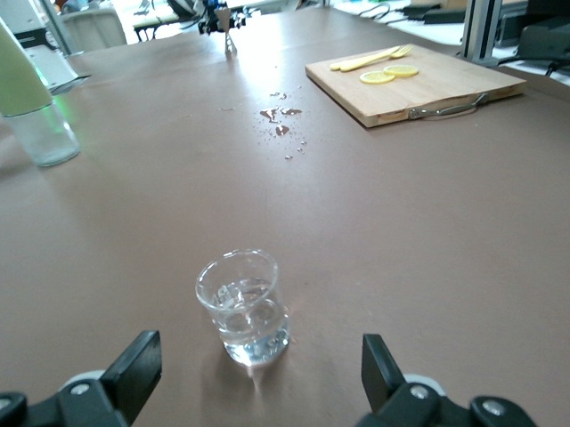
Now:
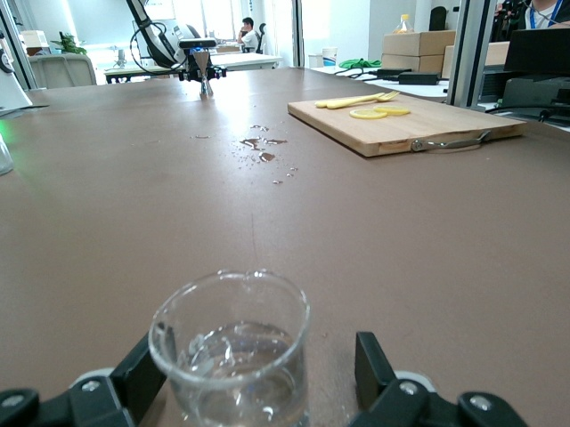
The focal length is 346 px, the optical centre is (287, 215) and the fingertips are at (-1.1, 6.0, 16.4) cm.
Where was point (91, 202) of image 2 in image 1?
[144, 181]
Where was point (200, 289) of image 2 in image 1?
[219, 264]
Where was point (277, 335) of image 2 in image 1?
[264, 285]
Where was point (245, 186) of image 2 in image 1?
[262, 162]
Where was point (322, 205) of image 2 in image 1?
[323, 180]
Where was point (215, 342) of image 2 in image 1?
[232, 289]
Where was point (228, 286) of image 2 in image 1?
[235, 260]
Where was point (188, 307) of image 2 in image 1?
[213, 273]
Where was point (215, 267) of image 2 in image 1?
[235, 242]
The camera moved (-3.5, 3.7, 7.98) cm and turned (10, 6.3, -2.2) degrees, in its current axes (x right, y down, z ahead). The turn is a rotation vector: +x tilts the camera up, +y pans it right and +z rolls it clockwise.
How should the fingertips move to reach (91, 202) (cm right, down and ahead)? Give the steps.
Same point in image 1: (144, 181)
Lens distortion: small
Without the rotation = (144, 181) rotated by (-10, -6.3, 2.2) degrees = (98, 235)
Shift in y = 235 - 202 = 33 px
Pixels from centre = 235 - 215 = 20 px
Depth = (focal length * move down - pixels from centre * move ahead) / shift = (346 * 3.7 - 20 * 7.98) / 33 = (1280.2 - 159.6) / 33 = 1120.6 / 33 = 34.0 cm
Right of the camera ≈ -19.5 cm
Down from the camera ≈ -1.3 cm
From the fingertips = (right, down, depth) - fingertips = (-19.5, -1.3, 34.0) - (-1.1, 6.0, 16.4) = (-18.4, -7.3, 17.6) cm
Between the fingers? no
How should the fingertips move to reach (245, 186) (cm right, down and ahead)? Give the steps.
Same point in image 1: (262, 162)
Lens distortion: small
Without the rotation = (262, 162) rotated by (-10, -6.3, 2.2) degrees = (225, 221)
Shift in y = 221 - 186 = 35 px
Pixels from centre = 221 - 215 = 6 px
Depth = (focal length * move down - pixels from centre * move ahead) / shift = (346 * 3.7 - 6 * 7.98) / 35 = (1280.2 - 47.88) / 35 = 1232.32 / 35 = 35.2 cm
Right of the camera = (x - centre x) * depth / focal length = (245 - 287) * 35.2 / 346 = -4.3 cm
Down from the camera = (y - centre y) * depth / focal length = (186 - 215) * 35.2 / 346 = -3.0 cm
From the fingertips = (right, down, depth) - fingertips = (-4.3, -3.0, 35.2) - (-1.1, 6.0, 16.4) = (-3.2, -9.0, 18.8) cm
Between the fingers? no
